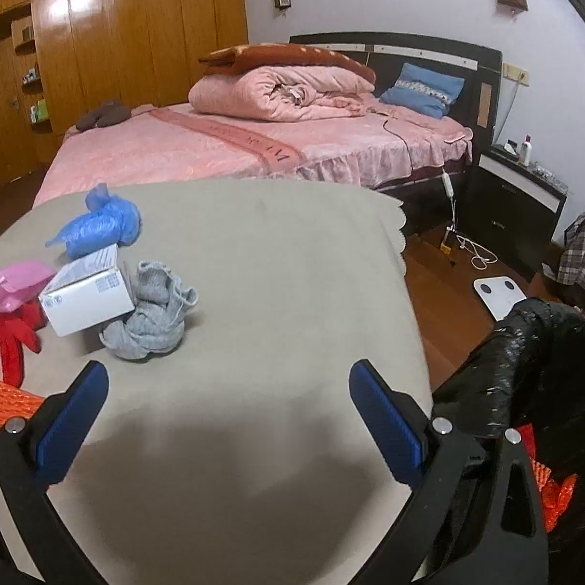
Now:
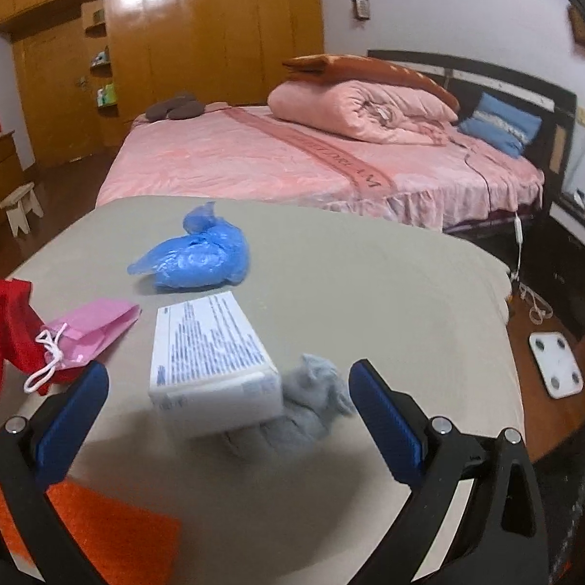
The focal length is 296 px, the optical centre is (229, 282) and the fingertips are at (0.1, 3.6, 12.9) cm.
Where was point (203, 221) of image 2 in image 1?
[100, 200]
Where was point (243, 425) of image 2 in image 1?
[104, 317]
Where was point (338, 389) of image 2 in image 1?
[173, 283]
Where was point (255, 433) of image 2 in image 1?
[117, 328]
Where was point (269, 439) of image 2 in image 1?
[130, 332]
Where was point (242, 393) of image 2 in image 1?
[96, 288]
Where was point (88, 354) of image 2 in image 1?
[15, 304]
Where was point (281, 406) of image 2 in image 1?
[130, 300]
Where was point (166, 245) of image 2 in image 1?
[73, 221]
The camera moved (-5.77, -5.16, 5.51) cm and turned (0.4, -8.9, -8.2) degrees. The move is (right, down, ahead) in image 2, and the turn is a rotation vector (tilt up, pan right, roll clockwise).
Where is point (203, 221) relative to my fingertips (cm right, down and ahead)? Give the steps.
Same point in image 1: (100, 200)
Lens distortion: too large to triangulate
Estimated depth ~ 25.8 cm
Right of the camera = (x - centre x) * depth / focal length = (203 - 229) * 25.8 / 296 = -2.3 cm
Down from the camera = (y - centre y) * depth / focal length = (221 - 282) * 25.8 / 296 = -5.3 cm
From the fingertips = (right, down, depth) - fingertips = (-2.3, -5.3, 25.8) - (0.1, 3.6, 12.9) = (-2.4, -8.9, 12.9) cm
Between the fingers? no
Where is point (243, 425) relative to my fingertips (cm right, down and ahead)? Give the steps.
Same point in image 1: (104, 317)
Lens distortion: too large to triangulate
Estimated depth ~ 12.4 cm
Right of the camera ~ 0.6 cm
Down from the camera ~ 6.5 cm
From the fingertips = (right, down, depth) - fingertips = (0.6, 6.5, 12.4) - (0.1, 3.6, 12.9) = (0.5, 2.9, -0.5) cm
Between the fingers? no
